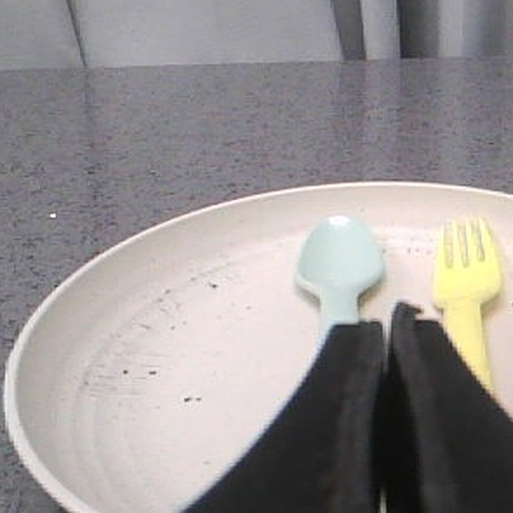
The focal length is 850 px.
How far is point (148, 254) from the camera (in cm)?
30.7
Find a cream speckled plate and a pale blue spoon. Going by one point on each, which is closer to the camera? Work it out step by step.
Cream speckled plate: at (157, 374), depth ≈ 27.0 cm
Pale blue spoon: at (339, 266), depth ≈ 31.6 cm
Depths: 27.0 < 31.6
Closer: cream speckled plate
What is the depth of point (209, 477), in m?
0.23
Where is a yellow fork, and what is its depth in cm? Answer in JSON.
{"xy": [468, 286], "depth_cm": 30.4}
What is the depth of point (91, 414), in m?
0.25
